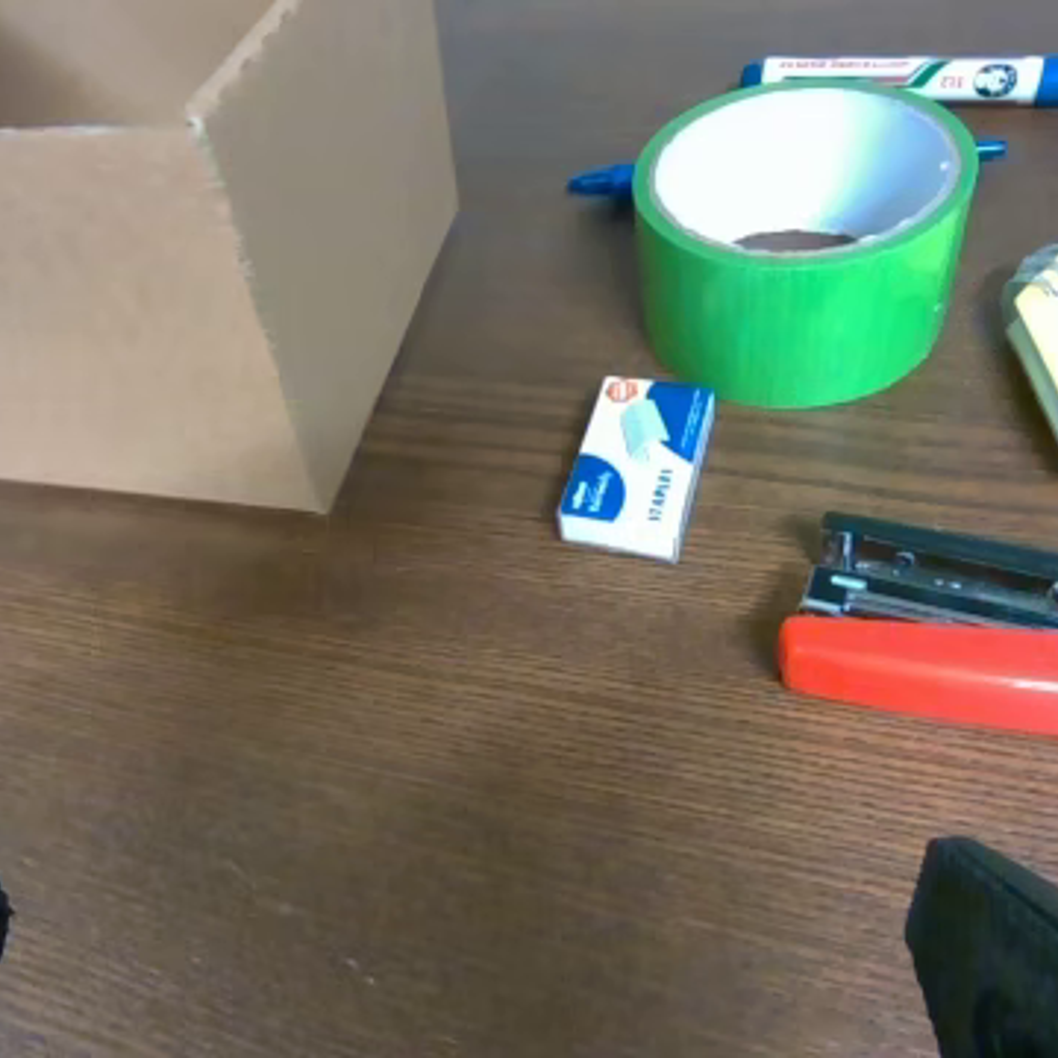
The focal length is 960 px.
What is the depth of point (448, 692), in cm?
24.1
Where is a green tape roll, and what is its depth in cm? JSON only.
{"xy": [797, 327], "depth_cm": 25.2}
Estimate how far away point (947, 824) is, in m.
0.196
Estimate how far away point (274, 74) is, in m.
0.197
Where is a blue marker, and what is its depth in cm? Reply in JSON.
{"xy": [1033, 77], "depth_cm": 32.5}
